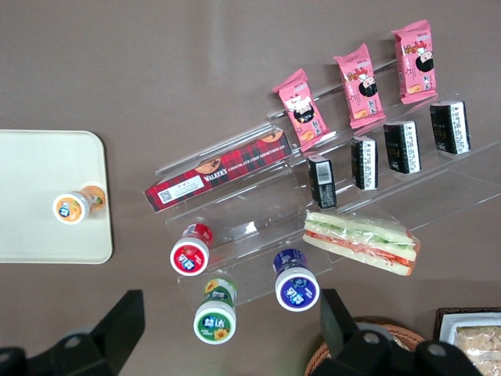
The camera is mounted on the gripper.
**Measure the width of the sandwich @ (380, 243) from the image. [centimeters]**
5.7 centimeters, roughly.

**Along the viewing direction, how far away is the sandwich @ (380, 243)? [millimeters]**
Somewhere near 365 millimeters.

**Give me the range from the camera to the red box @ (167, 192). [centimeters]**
47.5 centimeters or so.

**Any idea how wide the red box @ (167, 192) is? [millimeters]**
Something like 39 millimeters.

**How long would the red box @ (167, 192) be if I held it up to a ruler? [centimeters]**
It comes to about 23.5 centimeters.

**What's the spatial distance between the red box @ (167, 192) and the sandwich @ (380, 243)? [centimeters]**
Around 31.5 centimeters, point to point.

